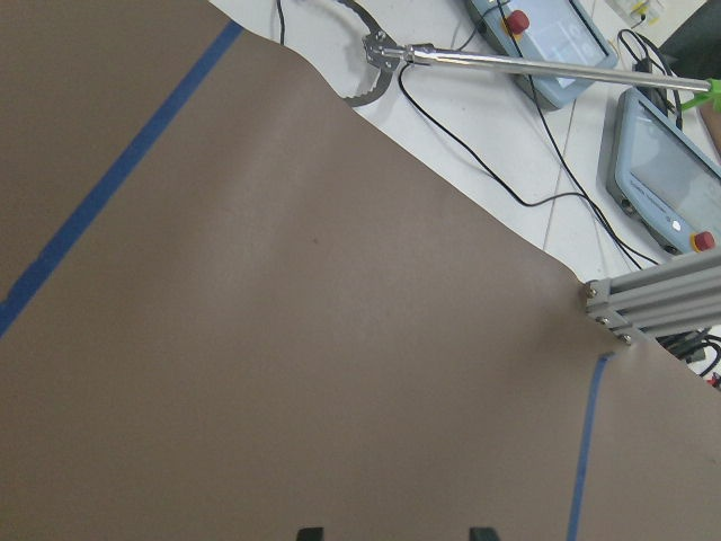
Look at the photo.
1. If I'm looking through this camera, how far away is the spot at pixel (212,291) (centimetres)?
30.1 centimeters
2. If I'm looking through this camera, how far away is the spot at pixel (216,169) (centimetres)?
32.4 centimeters
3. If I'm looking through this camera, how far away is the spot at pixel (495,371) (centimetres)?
39.4 centimeters
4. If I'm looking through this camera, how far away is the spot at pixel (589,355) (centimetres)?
45.3 centimeters
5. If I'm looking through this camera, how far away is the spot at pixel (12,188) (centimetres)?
26.3 centimeters
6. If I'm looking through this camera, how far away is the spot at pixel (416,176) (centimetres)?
40.8 centimeters
